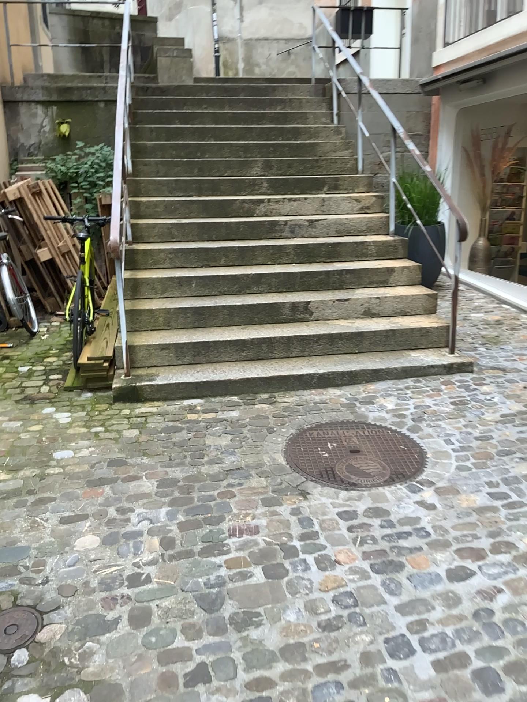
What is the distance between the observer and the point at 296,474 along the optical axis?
9.28ft

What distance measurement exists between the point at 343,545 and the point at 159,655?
0.81 m

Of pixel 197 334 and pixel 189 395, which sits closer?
pixel 189 395

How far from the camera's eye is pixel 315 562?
7.22ft

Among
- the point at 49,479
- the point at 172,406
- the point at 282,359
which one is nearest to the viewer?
the point at 49,479

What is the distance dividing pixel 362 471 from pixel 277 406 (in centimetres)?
87

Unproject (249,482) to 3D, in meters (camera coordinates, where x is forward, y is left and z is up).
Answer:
(2.76, 0.06, -0.66)

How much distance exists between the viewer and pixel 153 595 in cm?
205

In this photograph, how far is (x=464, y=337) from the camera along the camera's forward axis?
15.0 feet

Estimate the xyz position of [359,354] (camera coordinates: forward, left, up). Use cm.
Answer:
(402, -67, -7)

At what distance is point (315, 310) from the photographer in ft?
14.4

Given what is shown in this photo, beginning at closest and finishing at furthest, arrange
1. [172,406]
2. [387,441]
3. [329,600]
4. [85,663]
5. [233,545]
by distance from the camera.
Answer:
[85,663]
[329,600]
[233,545]
[387,441]
[172,406]

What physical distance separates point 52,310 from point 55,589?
3.05 m

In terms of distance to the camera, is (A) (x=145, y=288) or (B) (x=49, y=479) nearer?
(B) (x=49, y=479)

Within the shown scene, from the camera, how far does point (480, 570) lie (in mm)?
2125

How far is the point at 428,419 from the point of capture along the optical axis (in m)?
3.33

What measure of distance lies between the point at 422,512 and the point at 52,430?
6.61 ft

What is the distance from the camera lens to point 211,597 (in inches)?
80.1

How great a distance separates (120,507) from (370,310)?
257cm

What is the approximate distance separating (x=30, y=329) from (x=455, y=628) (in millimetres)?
3861

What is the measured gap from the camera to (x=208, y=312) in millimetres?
4289

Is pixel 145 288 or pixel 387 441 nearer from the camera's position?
pixel 387 441

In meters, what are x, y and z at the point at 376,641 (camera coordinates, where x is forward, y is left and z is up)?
(1.85, -0.36, -0.95)
